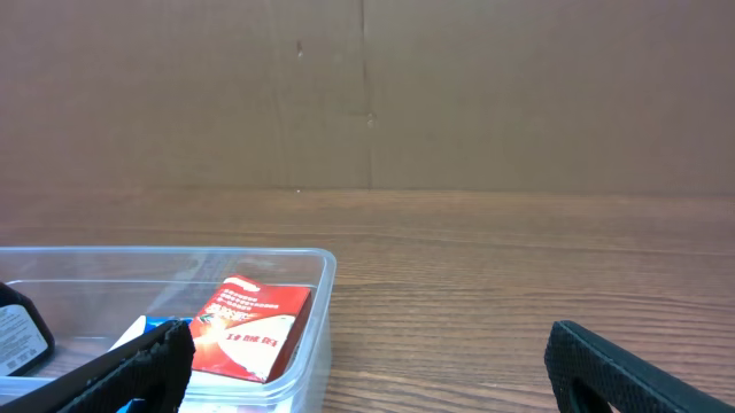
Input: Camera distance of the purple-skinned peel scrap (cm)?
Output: Not in view
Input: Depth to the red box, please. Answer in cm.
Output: 25.5cm
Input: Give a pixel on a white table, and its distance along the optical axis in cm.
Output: Not in this picture
